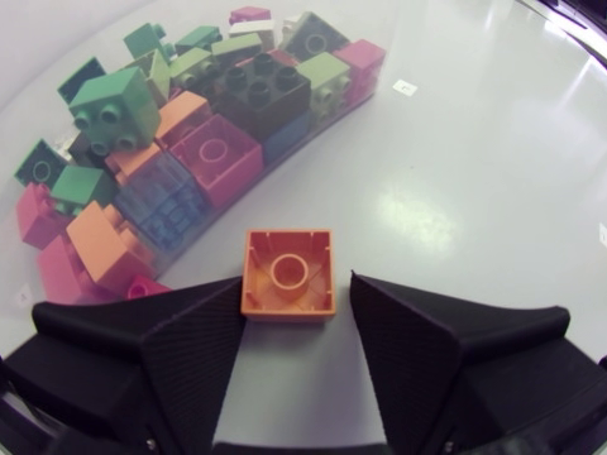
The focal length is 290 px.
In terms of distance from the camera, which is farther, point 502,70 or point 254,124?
point 502,70

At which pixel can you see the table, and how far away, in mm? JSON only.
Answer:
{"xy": [502, 190], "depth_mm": 139}

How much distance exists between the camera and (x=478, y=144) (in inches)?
6.10

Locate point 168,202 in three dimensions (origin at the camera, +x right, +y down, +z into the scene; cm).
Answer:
(-4.8, -0.8, 9.4)

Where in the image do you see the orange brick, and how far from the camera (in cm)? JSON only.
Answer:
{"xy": [286, 273], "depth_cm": 10.4}

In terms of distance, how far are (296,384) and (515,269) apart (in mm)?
119

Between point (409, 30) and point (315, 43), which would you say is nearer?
point (315, 43)

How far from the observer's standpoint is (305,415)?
95 mm

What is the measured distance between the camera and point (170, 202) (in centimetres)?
9.4

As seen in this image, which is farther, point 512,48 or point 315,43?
point 512,48

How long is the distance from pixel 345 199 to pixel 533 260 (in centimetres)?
11.1

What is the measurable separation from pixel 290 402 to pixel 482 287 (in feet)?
0.325

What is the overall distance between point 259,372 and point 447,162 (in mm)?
145

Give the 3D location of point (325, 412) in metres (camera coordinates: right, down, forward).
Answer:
(0.009, 0.073, 0.095)

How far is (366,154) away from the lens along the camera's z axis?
15.0 centimetres

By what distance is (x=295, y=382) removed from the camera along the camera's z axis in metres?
0.101

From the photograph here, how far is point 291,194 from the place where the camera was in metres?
0.139

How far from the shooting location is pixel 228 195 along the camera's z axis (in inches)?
4.87

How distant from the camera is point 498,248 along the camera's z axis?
0.404 feet
